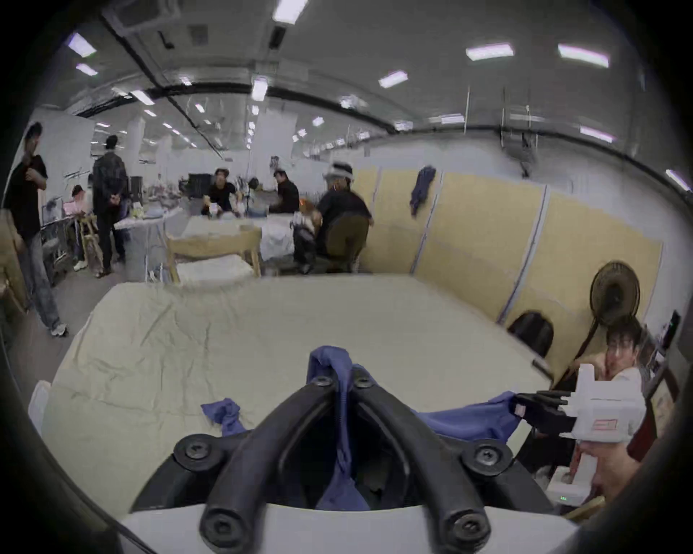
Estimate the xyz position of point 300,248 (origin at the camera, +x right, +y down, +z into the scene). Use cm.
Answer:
(-45.0, -29.0, 194.0)

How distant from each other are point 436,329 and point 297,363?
24.69 inches

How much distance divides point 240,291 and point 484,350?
1135mm

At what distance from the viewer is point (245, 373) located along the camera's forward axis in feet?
1.592

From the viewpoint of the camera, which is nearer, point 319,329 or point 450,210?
point 319,329

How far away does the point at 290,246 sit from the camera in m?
2.038

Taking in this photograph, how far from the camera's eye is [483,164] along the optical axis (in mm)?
4569

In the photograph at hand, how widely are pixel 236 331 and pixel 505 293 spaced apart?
1.655m

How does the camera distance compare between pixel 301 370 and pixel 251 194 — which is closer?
pixel 301 370

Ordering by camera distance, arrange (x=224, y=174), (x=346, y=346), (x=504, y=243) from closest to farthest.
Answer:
(x=346, y=346) < (x=504, y=243) < (x=224, y=174)

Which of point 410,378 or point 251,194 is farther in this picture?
point 251,194

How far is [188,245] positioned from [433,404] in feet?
3.639

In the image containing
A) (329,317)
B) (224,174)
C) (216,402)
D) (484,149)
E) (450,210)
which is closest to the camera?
(216,402)

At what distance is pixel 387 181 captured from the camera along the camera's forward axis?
2.340 m

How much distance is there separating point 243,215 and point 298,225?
1.007 m

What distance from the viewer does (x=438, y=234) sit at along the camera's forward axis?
69.09 inches

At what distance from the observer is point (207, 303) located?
713 mm

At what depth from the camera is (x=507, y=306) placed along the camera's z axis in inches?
46.98

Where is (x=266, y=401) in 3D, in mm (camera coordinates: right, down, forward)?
(-198, 307, 427)

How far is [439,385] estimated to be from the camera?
1.840ft

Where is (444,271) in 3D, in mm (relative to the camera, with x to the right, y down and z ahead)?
(878, -58, 1707)

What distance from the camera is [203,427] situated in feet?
0.994

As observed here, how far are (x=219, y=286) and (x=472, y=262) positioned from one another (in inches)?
68.54
